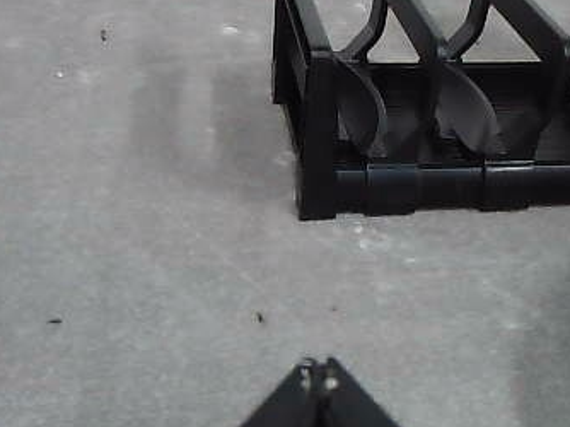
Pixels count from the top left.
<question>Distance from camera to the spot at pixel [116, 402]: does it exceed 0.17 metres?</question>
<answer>yes</answer>
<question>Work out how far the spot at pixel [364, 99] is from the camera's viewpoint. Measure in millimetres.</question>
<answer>about 371 millimetres</answer>
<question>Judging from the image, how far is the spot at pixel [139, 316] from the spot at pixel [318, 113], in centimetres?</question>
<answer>about 10.5 centimetres</answer>
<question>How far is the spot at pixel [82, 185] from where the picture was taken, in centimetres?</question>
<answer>about 34.5 centimetres</answer>
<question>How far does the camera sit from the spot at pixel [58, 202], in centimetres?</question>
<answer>about 33.4 centimetres</answer>
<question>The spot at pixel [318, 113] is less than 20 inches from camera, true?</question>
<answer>yes</answer>
